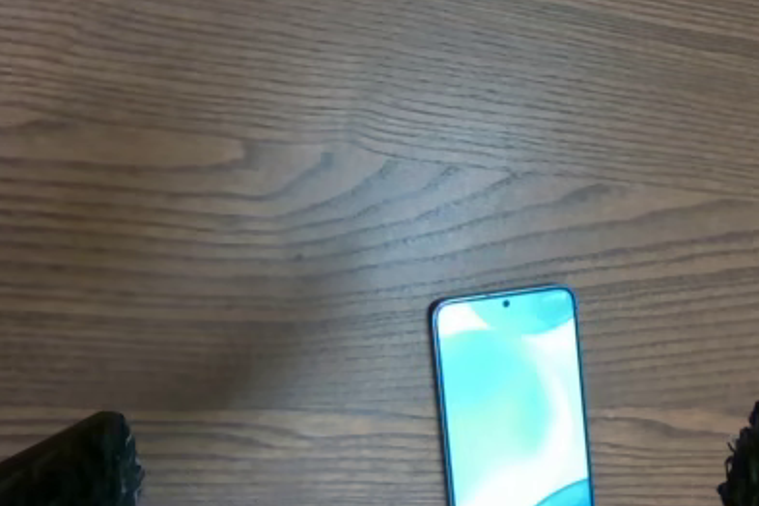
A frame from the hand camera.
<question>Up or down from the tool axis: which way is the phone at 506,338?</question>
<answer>Move down.</answer>
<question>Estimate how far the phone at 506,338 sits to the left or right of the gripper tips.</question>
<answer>About 3.1cm to the right, I think.</answer>
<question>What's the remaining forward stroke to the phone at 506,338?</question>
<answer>Around 18.3cm forward.</answer>
